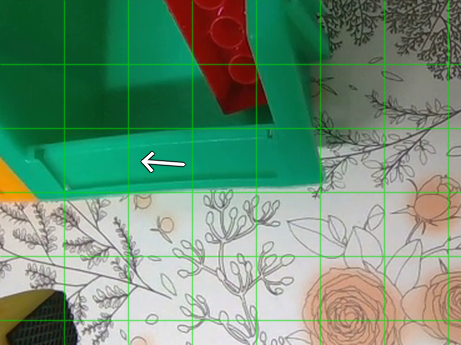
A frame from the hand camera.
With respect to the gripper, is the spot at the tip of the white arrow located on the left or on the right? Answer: left
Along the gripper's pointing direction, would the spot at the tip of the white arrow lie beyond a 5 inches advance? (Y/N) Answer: N
